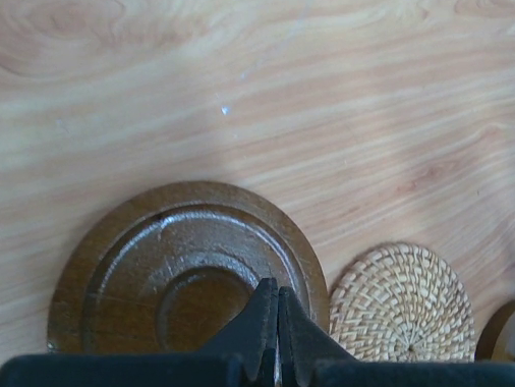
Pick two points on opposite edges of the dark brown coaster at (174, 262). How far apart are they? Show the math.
Real size ≈ 9.8 cm
Edges: (63, 272), (316, 260)
Apparent size = sqrt((316 - 63)^2 + (272 - 260)^2) = 253 px
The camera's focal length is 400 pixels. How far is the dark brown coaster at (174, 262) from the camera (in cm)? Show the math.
Distance = focal length * real size / apparent size = 400 * 9.8 / 253 = 15.5 cm
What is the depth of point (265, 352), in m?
0.081
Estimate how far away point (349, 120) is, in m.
0.202
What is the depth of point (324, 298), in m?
0.175
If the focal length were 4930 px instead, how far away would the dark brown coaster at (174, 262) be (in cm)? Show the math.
Distance = focal length * real size / apparent size = 4930 * 9.8 / 253 = 191.0 cm
